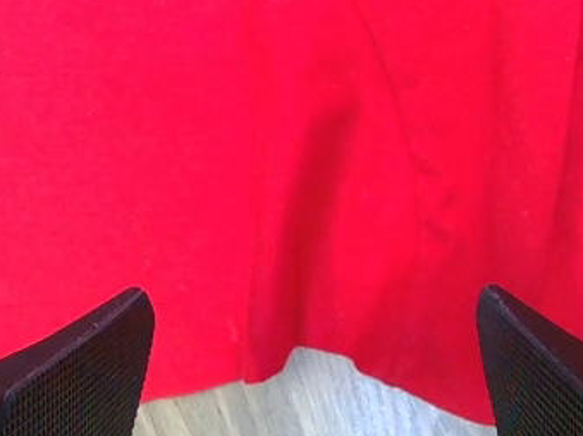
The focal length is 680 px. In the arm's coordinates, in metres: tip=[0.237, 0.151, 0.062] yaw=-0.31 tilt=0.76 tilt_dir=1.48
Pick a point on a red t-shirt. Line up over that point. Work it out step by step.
Red t-shirt: pixel (303, 69)
Where the gripper would land: (350, 259)
Error right in the picture ~ -0.013 m
Error up in the picture ~ 0.055 m
Picture right, in the arm's axes = (cos(yaw), sin(yaw)) = (cos(-0.31), sin(-0.31)) = (0.952, -0.305)
Picture up, in the arm's axes = (-sin(yaw), cos(yaw)) = (0.305, 0.952)
Move = error right * picture right + error up * picture up = -0.013 * (0.952, -0.305) + 0.055 * (0.305, 0.952) = (0.004, 0.056) m
Target = tip + move = (0.237, 0.151) + (0.004, 0.056) = (0.241, 0.207) m
Length of the move = sqrt(0.004**2 + 0.056**2) = 0.056 m
Lined up to begin with (within 0.02 m)? 0.056 >= 0.02, so no
